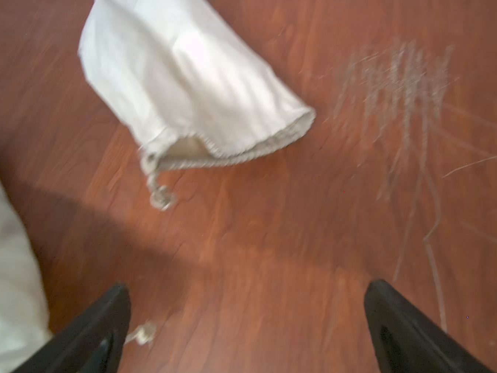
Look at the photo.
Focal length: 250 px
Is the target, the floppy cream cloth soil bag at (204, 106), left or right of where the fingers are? Left.
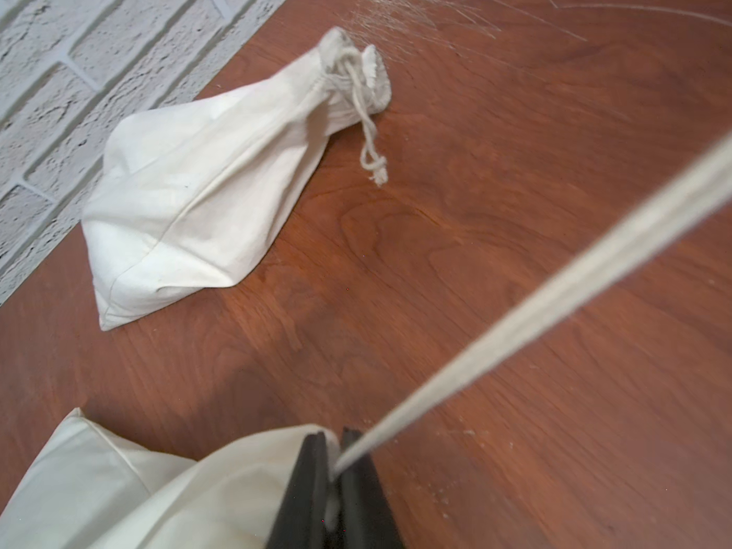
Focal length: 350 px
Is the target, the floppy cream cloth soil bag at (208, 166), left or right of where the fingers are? Left.
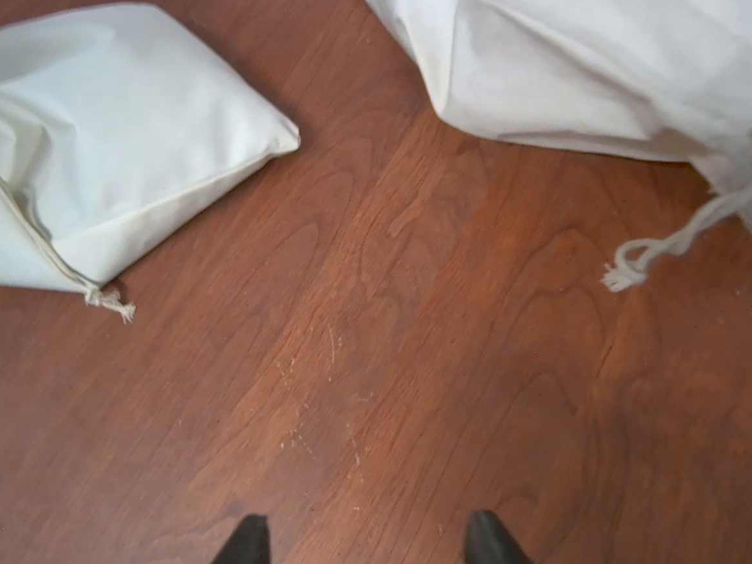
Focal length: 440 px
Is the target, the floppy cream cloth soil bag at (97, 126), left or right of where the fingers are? Left.
